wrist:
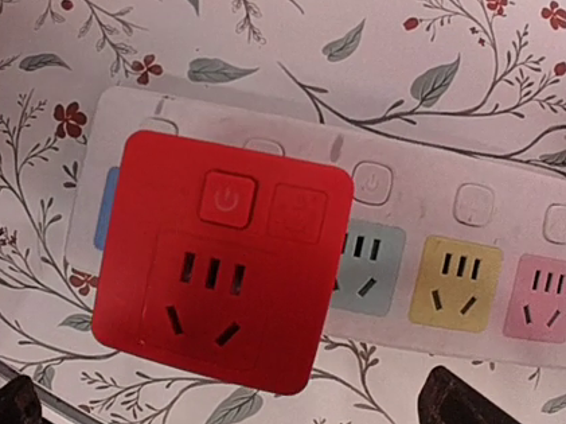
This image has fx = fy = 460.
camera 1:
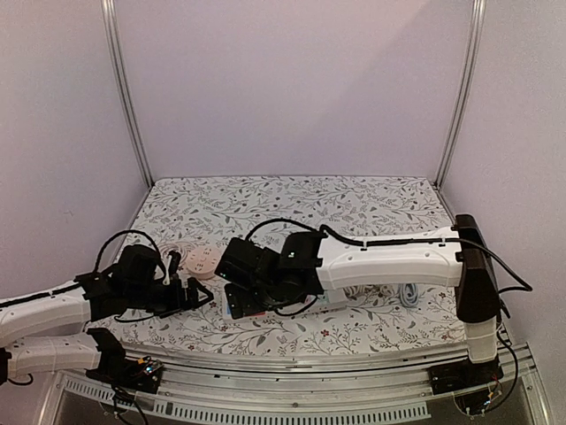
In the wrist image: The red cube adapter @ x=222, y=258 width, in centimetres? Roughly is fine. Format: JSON {"answer_cm": 6}
